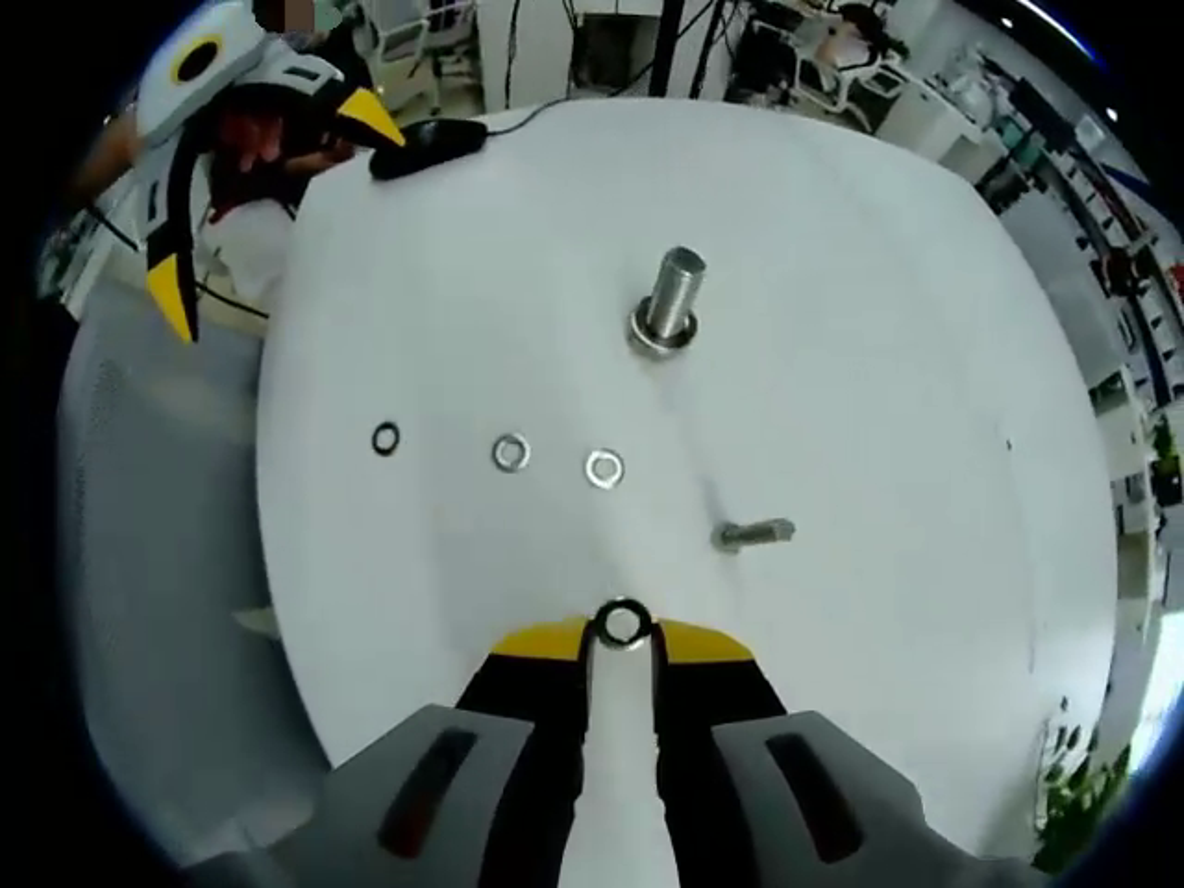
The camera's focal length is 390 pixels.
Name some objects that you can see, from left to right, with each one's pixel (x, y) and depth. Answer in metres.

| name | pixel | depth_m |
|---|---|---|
| black computer mouse | [428, 143] | 0.232 |
| large silver bolt | [665, 322] | 0.185 |
| small silver bolt | [681, 272] | 0.149 |
| large silver bolt | [729, 537] | 0.174 |

